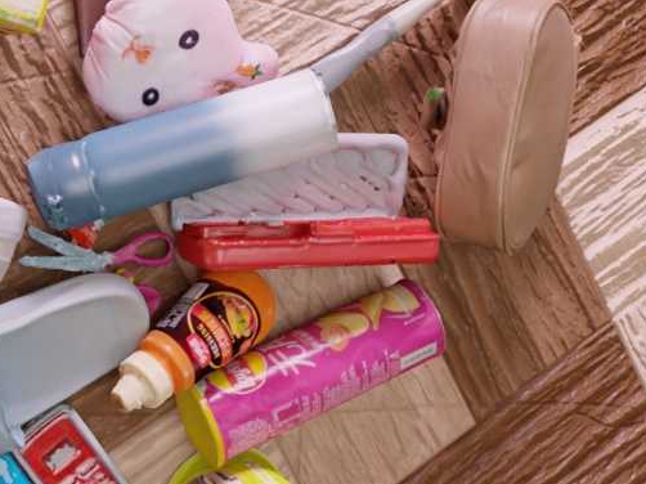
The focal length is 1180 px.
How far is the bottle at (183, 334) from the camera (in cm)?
87.3
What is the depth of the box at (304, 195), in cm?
90.9
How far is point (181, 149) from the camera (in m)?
0.809
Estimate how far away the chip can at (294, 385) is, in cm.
92.6
